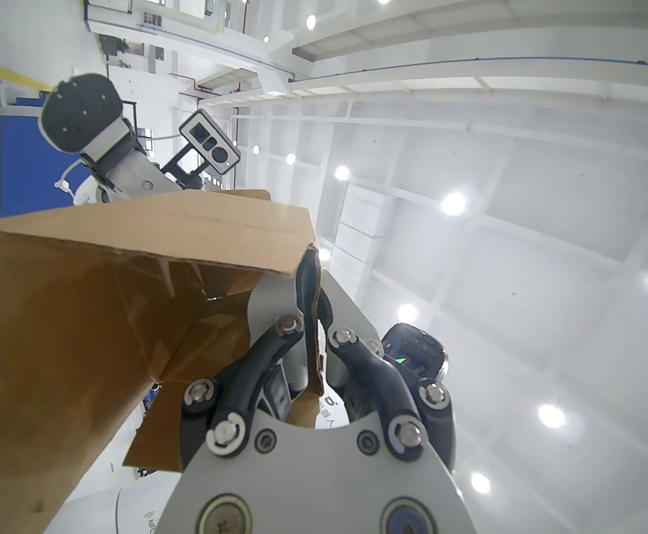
> In three-dimensional space, how far apart are point (466,19) and point (390,167)? No need to be exact.
~405 cm
> What's the depth to point (390,167)? No need to be exact.
~813 cm
> hey which is further back, point (340,50) or point (466,19)
Point (340,50)
> Tell me the distance from the viewpoint to point (361,123). No need to be exact.
~842 cm
